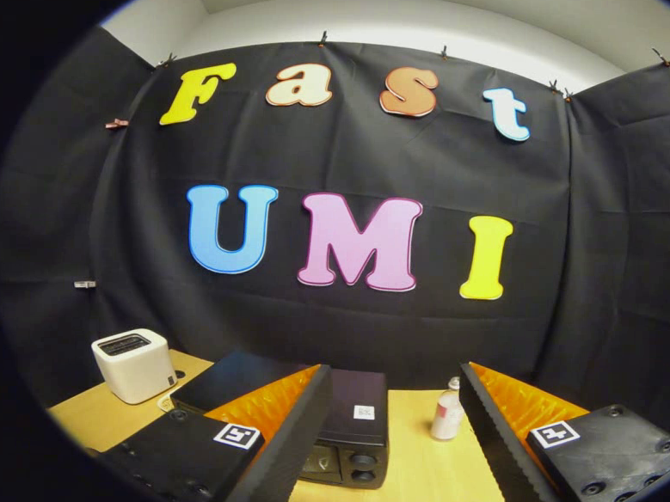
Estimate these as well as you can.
What is the distance between the camera and the small white bottle located at [446, 413]? 43.4 centimetres
What is the distance between the camera and point [456, 182]? 78.2 centimetres
What is the distance between the camera and point [370, 211]? 80.3 centimetres
What is the distance between the camera and point [458, 56]? 78.5 centimetres
